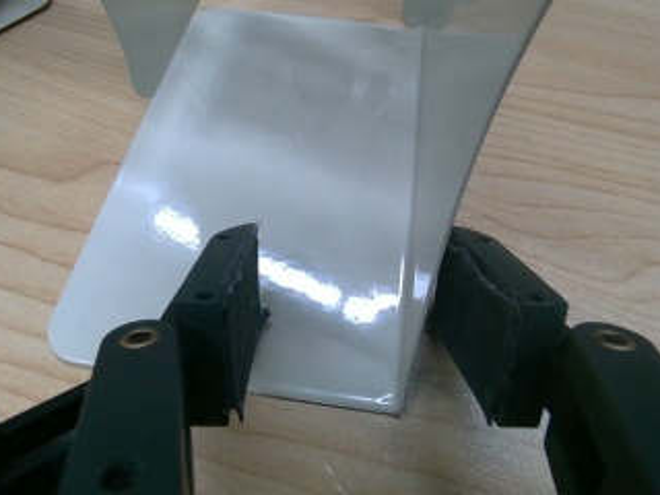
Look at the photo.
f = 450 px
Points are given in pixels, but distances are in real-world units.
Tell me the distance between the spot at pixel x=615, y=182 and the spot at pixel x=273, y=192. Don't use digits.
ten centimetres

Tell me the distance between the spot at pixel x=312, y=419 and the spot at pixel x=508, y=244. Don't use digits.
seven centimetres

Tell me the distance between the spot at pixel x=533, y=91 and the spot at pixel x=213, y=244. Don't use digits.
twelve centimetres

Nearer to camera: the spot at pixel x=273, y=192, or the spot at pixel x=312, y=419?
the spot at pixel x=312, y=419

